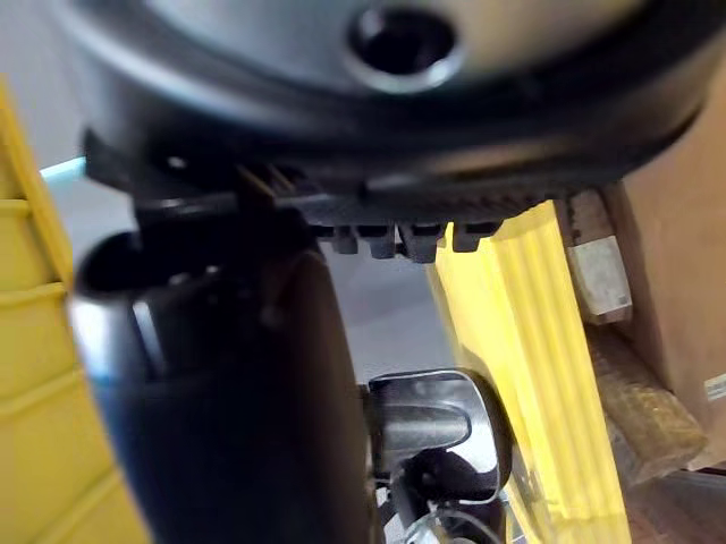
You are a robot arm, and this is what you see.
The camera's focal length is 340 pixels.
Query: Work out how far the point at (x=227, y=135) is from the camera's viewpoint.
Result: 51 mm
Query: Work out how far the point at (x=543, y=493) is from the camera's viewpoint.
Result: 257 mm
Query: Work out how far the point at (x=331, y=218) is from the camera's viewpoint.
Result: 74 mm
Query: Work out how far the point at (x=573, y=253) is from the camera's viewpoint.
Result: 471 mm
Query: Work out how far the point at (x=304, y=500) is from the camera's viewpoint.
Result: 61 mm
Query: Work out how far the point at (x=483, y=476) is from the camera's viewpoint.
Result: 303 mm
